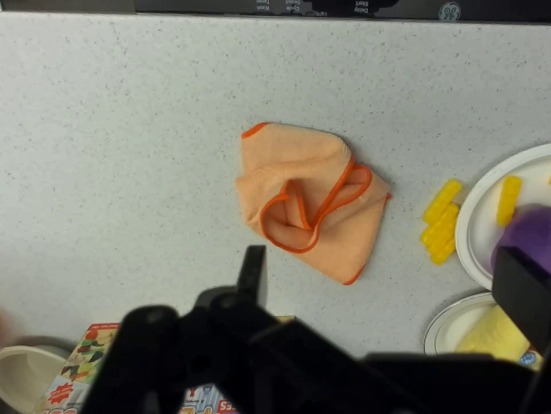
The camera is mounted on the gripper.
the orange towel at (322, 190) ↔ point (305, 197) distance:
1.8 cm
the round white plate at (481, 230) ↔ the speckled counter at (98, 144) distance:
41.2 cm
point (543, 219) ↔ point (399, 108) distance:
16.8 cm
